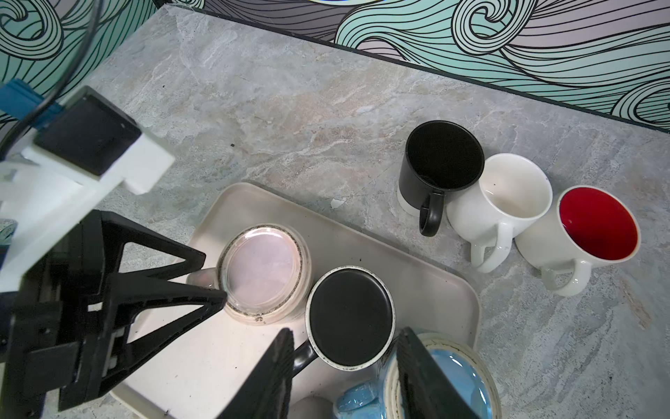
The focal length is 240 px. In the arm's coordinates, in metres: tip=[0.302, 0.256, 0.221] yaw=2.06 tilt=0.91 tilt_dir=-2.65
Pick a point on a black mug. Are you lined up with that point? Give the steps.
Black mug: pixel (443, 160)
Spot straight below the gripper: (342, 334)
Offset right in the picture ~ 0.137 m
Offset up in the picture ~ 0.200 m
Picture right, in the arm's axes = (cos(yaw), sin(yaw)) = (cos(2.06), sin(2.06)) = (-0.470, 0.883)
Picture up, in the arm's axes = (-sin(yaw), cos(yaw)) = (-0.883, -0.470)
Move = offset right * picture right + offset up * picture up = 0.137 * (-0.470, 0.883) + 0.200 * (-0.883, -0.470) = (-0.241, 0.027) m
New position = tip + move = (0.302, 0.256) + (-0.241, 0.027) = (0.061, 0.283) m
Distance to move = sqrt((-0.241)**2 + 0.027**2) = 0.243 m
Lined up (within 0.02 m)? 0.243 >= 0.02, so no
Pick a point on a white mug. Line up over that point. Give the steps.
White mug: pixel (496, 208)
Spot straight below the gripper: (342, 334)
Offset right in the picture ~ 0.171 m
Offset up in the picture ~ 0.119 m
Picture right, in the arm's axes = (cos(yaw), sin(yaw)) = (cos(2.06), sin(2.06)) = (-0.470, 0.883)
Picture up, in the arm's axes = (-sin(yaw), cos(yaw)) = (-0.883, -0.470)
Move = offset right * picture right + offset up * picture up = 0.171 * (-0.470, 0.883) + 0.119 * (-0.883, -0.470) = (-0.185, 0.095) m
New position = tip + move = (0.302, 0.256) + (-0.185, 0.095) = (0.117, 0.351) m
Distance to move = sqrt((-0.185)**2 + 0.095**2) = 0.208 m
Lined up to begin with (within 0.02 m)? 0.208 >= 0.02, so no
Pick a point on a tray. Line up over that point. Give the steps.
Tray: pixel (187, 383)
Spot straight below the gripper: (342, 334)
Offset right in the picture ~ -0.177 m
Offset up in the picture ~ -0.050 m
Picture right, in the arm's axes = (cos(yaw), sin(yaw)) = (cos(2.06), sin(2.06)) = (-0.470, 0.883)
Picture up, in the arm's axes = (-sin(yaw), cos(yaw)) = (-0.883, -0.470)
Move = offset right * picture right + offset up * picture up = -0.177 * (-0.470, 0.883) + (-0.050) * (-0.883, -0.470) = (0.127, -0.133) m
New position = tip + move = (0.302, 0.256) + (0.127, -0.133) = (0.429, 0.123) m
Distance to move = sqrt(0.127**2 + (-0.133)**2) = 0.184 m
Lined up to begin with (within 0.02 m)? 0.184 >= 0.02, so no
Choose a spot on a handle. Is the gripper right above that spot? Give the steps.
Handle: pixel (433, 204)
Spot straight below the gripper: (342, 334)
Offset right in the picture ~ 0.102 m
Offset up in the picture ~ 0.124 m
Picture right, in the arm's axes = (cos(yaw), sin(yaw)) = (cos(2.06), sin(2.06)) = (-0.470, 0.883)
Picture up, in the arm's axes = (-sin(yaw), cos(yaw)) = (-0.883, -0.470)
Move = offset right * picture right + offset up * picture up = 0.102 * (-0.470, 0.883) + 0.124 * (-0.883, -0.470) = (-0.157, 0.032) m
New position = tip + move = (0.302, 0.256) + (-0.157, 0.032) = (0.145, 0.288) m
Distance to move = sqrt((-0.157)**2 + 0.032**2) = 0.160 m
Lined up (within 0.02 m)? 0.160 >= 0.02, so no
